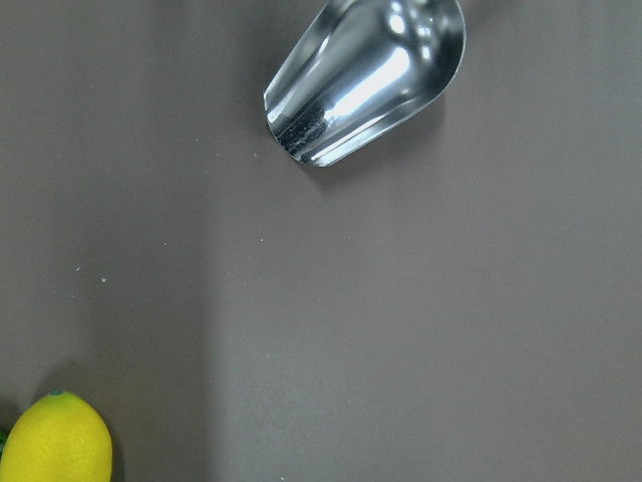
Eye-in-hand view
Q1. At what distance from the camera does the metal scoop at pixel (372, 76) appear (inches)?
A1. Roughly 12.7 inches from the viewpoint.

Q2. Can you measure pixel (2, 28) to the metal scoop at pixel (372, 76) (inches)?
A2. I get 10.5 inches.

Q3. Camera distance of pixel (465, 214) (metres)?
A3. Depth: 0.354 metres.

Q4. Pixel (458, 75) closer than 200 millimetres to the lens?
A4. no

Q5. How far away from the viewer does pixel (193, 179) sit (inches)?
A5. Depth: 13.4 inches.

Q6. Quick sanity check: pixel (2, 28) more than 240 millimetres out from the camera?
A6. yes

